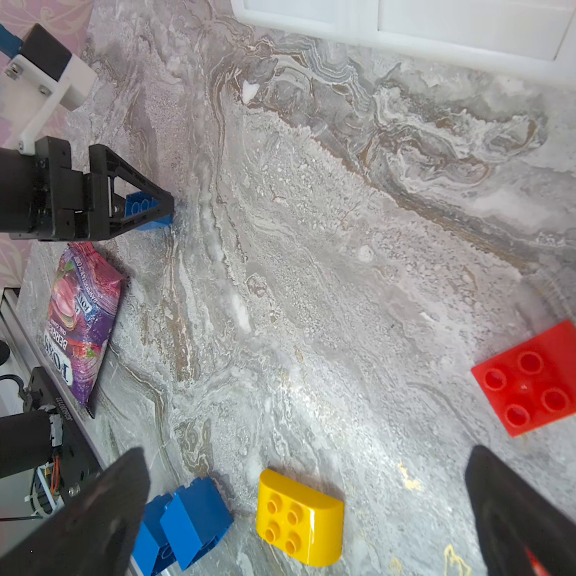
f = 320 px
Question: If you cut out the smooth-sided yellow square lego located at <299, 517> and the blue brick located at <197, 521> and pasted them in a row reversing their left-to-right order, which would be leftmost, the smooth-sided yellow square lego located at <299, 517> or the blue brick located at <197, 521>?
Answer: the smooth-sided yellow square lego

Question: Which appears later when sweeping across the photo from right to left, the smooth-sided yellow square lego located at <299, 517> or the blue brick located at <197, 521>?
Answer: the blue brick

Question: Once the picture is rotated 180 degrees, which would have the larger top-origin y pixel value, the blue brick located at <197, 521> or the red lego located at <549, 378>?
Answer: the red lego

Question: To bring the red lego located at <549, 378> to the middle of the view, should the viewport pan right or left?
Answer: right

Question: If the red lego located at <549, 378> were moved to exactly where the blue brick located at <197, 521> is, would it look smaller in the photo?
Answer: yes

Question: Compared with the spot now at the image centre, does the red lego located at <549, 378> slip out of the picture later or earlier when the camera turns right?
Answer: later

